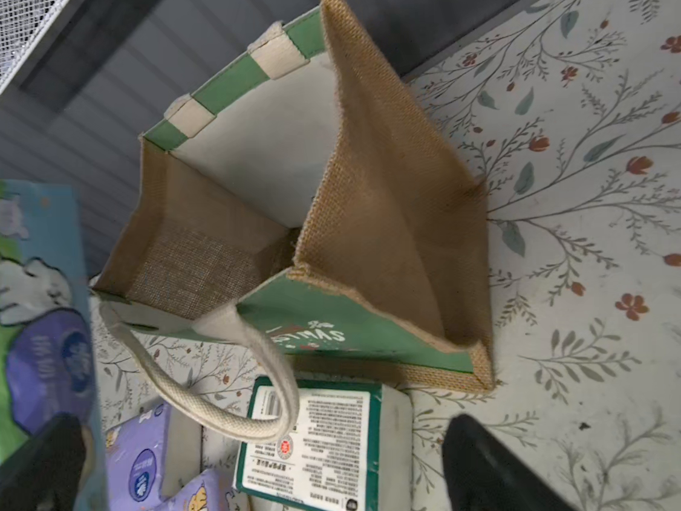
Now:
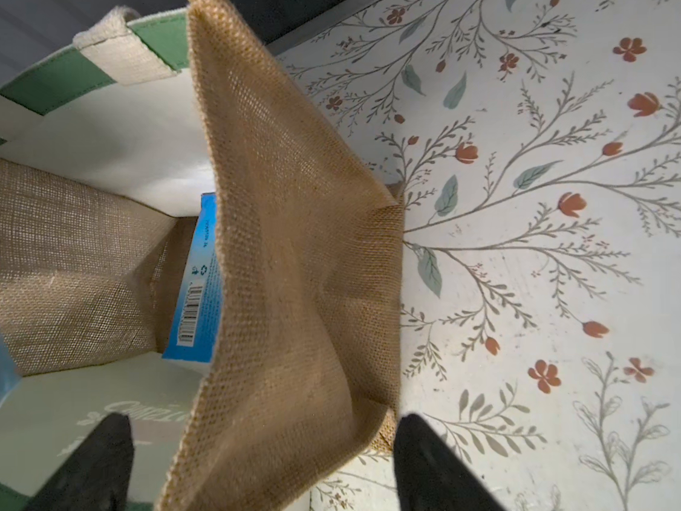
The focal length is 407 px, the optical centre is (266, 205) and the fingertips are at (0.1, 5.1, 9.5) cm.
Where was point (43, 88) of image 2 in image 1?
[221, 91]
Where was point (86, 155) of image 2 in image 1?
[237, 158]
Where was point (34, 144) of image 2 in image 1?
[205, 143]
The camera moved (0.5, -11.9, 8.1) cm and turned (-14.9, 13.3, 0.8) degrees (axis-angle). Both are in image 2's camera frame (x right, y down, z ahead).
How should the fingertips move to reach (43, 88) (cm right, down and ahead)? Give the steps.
Match in image 1: (221, 91)
Lens distortion: small
Corrected for the turn = (221, 91) rotated by (14.9, -13.3, -0.8) degrees = (106, -46)
Parallax in y = -46 - 88 = -134 px
Pixels from centre = -46 - 205 = -251 px
Depth = (focal length * move down - pixels from centre * move ahead) / parallax = (407 * (-11.9) - (-251) * 8.1) / (-134) = (-4843.3 - (-2033.1)) / (-134) = -2810.2 / (-134) = 21.0 cm
Right of the camera: about -11.5 cm
Down from the camera: about -5.6 cm
From the fingertips = (right, down, depth) - fingertips = (-11.5, -5.6, 21.0) - (0.1, 5.1, 9.5) = (-11.6, -10.7, 11.5) cm
Between the fingers? no
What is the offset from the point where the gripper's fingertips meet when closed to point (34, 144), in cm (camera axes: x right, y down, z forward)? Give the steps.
Match in image 1: (205, 143)
Lens distortion: small
Corrected for the turn = (205, 143) rotated by (14.9, -13.3, -0.8) degrees = (91, 20)
Parallax in y = 20 - 144 = -124 px
Pixels from centre = 20 - 205 = -185 px
Depth = (focal length * move down - pixels from centre * move ahead) / parallax = (407 * (-11.9) - (-185) * 8.1) / (-124) = (-4843.3 - (-1498.5)) / (-124) = -3344.8 / (-124) = 27.0 cm
Right of the camera: about -15.4 cm
Down from the camera: about -3.7 cm
From the fingertips = (right, down, depth) - fingertips = (-15.4, -3.7, 27.0) - (0.1, 5.1, 9.5) = (-15.5, -8.8, 17.5) cm
Between the fingers? no
